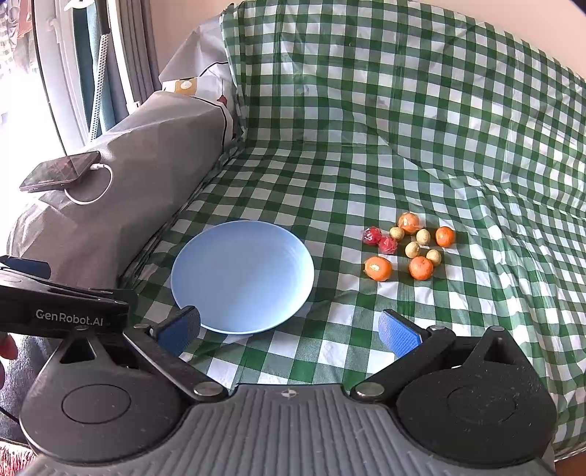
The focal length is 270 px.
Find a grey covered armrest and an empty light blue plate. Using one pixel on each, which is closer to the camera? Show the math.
Grey covered armrest: at (121, 205), depth ≈ 32.2 cm
Empty light blue plate: at (243, 275), depth ≈ 37.5 cm
Comparison: 32.2 < 37.5
Answer: grey covered armrest
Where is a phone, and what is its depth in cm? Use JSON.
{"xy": [60, 171], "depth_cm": 27.9}
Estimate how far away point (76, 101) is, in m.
0.682
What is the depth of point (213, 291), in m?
0.352
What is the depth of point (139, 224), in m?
0.353
